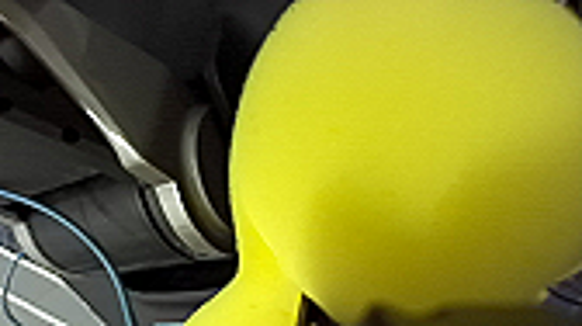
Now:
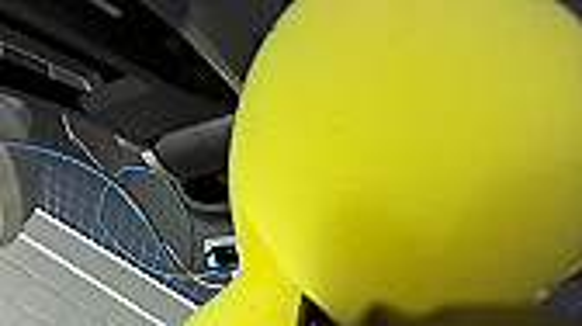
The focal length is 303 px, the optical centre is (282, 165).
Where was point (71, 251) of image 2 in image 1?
[34, 292]
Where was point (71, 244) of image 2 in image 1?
[34, 283]
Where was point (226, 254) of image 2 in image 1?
out of view
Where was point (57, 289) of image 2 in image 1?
out of view
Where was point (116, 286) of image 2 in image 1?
out of view
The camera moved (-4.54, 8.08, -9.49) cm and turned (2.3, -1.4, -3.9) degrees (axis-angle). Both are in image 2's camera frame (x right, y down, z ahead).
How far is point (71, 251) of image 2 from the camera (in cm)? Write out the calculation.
In image 1: (34, 292)
Lens distortion: small
Without the rotation = (34, 292) rotated by (-2.3, 1.4, 3.9) degrees = (34, 287)
Disparity in x = 34 - 71 = -37 px
Pixels from centre = 34 - 282 = -248 px
Depth = (focal length * move right - pixels from centre * move ahead) / disparity = (303 * (-4.54) - (-248) * (-9.49)) / (-37) = (-1375.62 - 2353.52) / (-37) = -3729.14 / (-37) = 100.8 cm
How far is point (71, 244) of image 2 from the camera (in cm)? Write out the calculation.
In image 1: (34, 283)
Lens distortion: small
Without the rotation = (34, 283) rotated by (-2.3, 1.4, 3.9) degrees = (35, 278)
Disparity in x = 35 - 71 = -36 px
Pixels from centre = 35 - 282 = -247 px
Depth = (focal length * move right - pixels from centre * move ahead) / disparity = (303 * (-4.54) - (-247) * (-9.49)) / (-36) = (-1375.62 - 2344.03) / (-36) = -3719.65 / (-36) = 103.3 cm
